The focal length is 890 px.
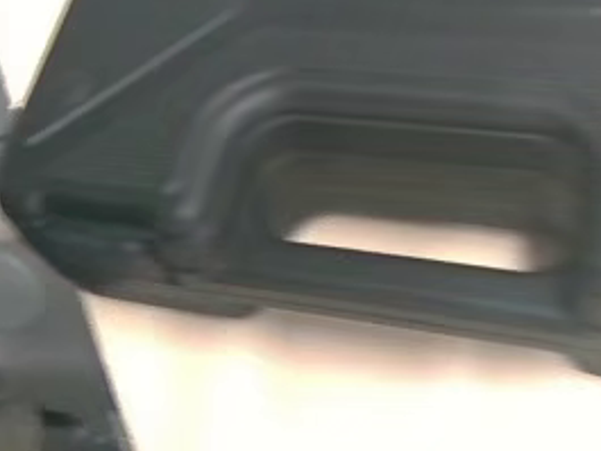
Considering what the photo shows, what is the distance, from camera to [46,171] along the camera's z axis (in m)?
0.249

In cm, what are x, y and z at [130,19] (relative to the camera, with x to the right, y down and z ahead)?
(-5.0, -6.0, 26.9)

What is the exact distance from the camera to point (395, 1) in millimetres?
249

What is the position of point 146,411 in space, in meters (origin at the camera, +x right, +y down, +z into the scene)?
(-0.047, 0.057, 0.268)

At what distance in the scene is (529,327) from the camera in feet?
0.699

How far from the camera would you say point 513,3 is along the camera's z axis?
0.782 feet

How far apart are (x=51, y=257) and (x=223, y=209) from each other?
0.055 metres

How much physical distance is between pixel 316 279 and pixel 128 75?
8.2 centimetres

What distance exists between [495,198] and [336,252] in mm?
48

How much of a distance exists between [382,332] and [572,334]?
0.214ft

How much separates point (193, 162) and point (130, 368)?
0.253 ft

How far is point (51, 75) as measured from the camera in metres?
0.267

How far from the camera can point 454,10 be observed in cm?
24.2

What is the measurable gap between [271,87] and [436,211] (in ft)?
0.190

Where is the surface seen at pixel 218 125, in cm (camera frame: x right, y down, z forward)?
(-2.2, -2.6, 24.1)

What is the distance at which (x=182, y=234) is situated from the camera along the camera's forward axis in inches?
9.04

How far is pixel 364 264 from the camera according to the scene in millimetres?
226

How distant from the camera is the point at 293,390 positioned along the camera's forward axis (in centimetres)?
26.1
